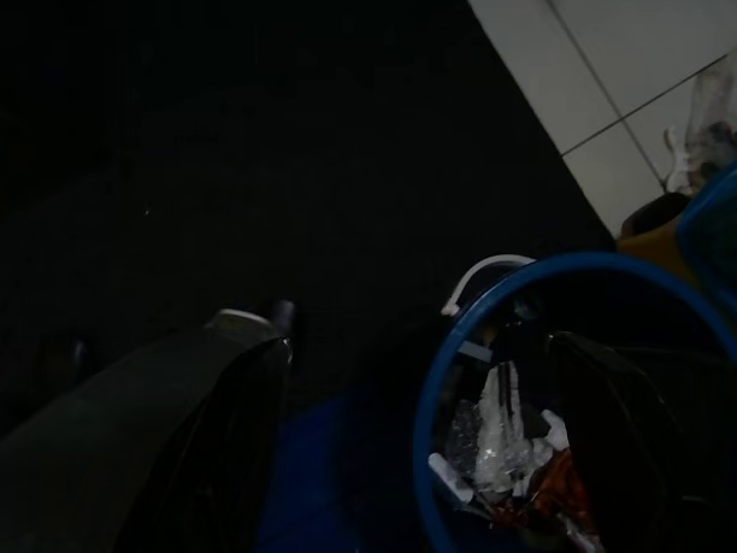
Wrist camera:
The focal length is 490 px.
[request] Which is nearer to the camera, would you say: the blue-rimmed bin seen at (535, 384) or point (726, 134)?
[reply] That's the blue-rimmed bin seen at (535, 384).
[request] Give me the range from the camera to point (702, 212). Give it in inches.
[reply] Point (702, 212) sits about 17.3 inches away.
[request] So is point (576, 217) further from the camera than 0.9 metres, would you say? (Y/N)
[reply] N.
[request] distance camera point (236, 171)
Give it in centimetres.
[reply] The depth is 59.4 centimetres.
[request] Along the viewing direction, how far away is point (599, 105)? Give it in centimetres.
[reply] Close to 66.7 centimetres.
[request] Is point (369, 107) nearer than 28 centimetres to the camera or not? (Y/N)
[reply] N.
